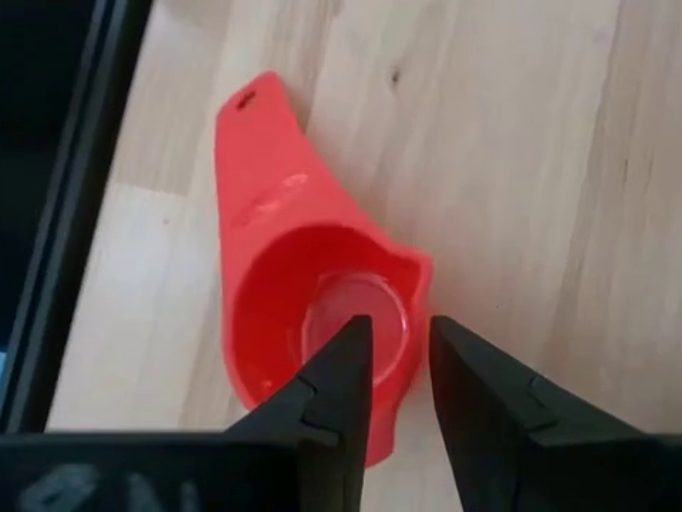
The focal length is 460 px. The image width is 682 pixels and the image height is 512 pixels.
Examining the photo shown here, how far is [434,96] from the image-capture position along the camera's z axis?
0.499 feet

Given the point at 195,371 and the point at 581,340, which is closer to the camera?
the point at 581,340

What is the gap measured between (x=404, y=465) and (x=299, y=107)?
13.0 cm

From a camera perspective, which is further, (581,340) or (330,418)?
(581,340)

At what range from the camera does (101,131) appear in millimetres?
209

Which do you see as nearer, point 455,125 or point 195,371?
point 455,125

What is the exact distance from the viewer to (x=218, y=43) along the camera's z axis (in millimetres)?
195

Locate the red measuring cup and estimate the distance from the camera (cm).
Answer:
[283,270], 14.3 cm

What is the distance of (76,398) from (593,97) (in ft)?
0.755

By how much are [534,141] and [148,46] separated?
0.175 meters

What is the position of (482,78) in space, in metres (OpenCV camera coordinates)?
(0.046, -0.058, 0.146)

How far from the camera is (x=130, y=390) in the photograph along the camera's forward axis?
18.9cm

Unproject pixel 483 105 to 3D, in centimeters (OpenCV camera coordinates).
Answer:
(4.6, -4.8, 14.5)

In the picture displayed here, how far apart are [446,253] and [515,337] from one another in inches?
1.28

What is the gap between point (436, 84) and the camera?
0.499ft

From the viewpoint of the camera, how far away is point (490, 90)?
145 mm

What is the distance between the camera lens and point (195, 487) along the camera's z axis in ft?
0.114

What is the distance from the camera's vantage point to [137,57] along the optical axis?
0.696 feet
